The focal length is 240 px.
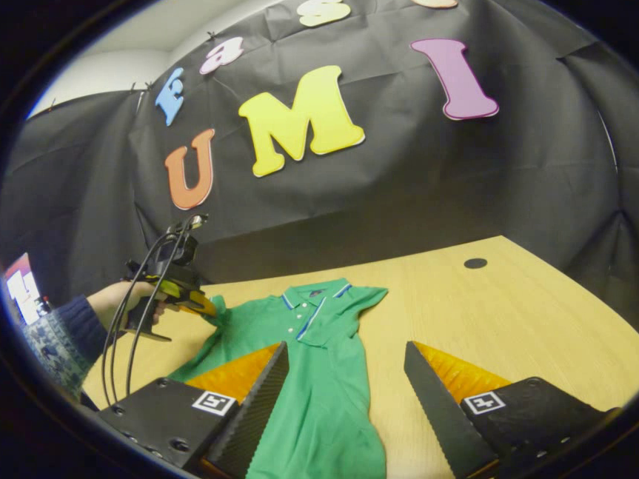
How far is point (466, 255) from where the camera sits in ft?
1.57

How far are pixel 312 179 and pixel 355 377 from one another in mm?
522

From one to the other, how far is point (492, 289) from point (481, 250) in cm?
19.1

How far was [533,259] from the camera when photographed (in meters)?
0.34

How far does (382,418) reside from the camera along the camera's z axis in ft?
0.58

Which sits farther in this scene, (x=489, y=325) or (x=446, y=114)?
(x=446, y=114)

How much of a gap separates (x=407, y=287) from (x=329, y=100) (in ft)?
1.87

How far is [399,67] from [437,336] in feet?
2.28

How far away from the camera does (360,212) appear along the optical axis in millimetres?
591

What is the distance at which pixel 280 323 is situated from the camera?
43.4 centimetres

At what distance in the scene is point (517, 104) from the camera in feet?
1.10

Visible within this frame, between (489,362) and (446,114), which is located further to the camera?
(446,114)

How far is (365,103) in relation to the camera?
0.51 meters

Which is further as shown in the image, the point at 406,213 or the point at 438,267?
the point at 406,213

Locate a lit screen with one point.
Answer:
(23, 287)

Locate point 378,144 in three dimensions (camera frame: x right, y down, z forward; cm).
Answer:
(13.8, -26.2, 52.0)

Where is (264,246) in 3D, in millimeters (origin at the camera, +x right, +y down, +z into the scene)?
(-167, 22, 707)

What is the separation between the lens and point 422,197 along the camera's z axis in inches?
20.82
